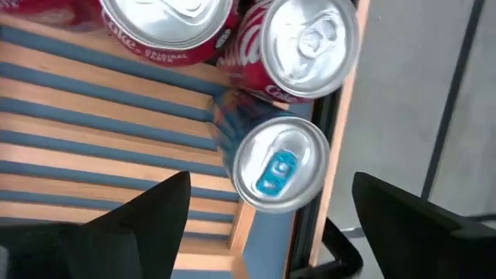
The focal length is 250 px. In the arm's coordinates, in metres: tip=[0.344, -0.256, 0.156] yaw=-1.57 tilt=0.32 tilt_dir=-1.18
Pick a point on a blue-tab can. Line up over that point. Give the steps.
Blue-tab can: at (273, 146)
Where the gripper would land: (261, 170)
Gap right in the image ≈ 0.006 m
Gap up in the image ≈ 0.012 m
Image right, in the arm's axes = (cos(yaw), sin(yaw)) = (cos(-1.57), sin(-1.57)) = (0.001, -1.000)
Image up, in the arm's axes = (-sin(yaw), cos(yaw)) = (1.000, 0.001)
Move = gap right × image right + gap up × image up = 0.006 × (0.001, -1.000) + 0.012 × (1.000, 0.001) = (0.012, -0.006) m
New position = tip + move = (0.344, -0.256) + (0.012, -0.006) = (0.356, -0.262) m
Length of the move = √(0.012² + (-0.006)²) = 0.013 m
Already lined up (within 0.02 m)? 0.013 < 0.02, so yes
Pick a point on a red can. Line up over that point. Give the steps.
Red can: at (174, 31)
Where the gripper would land: (261, 170)
Gap right in the image ≈ -0.037 m
Gap up in the image ≈ 0.063 m
Image right, in the arm's axes = (cos(yaw), sin(yaw)) = (cos(-1.57), sin(-1.57)) = (0.001, -1.000)
Image up, in the arm's axes = (-sin(yaw), cos(yaw)) = (1.000, 0.001)
Move = gap right × image right + gap up × image up = -0.037 × (0.001, -1.000) + 0.063 × (1.000, 0.001) = (0.063, 0.037) m
New position = tip + move = (0.344, -0.256) + (0.063, 0.037) = (0.407, -0.219) m
Length of the move = √(0.063² + 0.037²) = 0.073 m
Already lined up (within 0.02 m)? 0.073 ≥ 0.02, so no
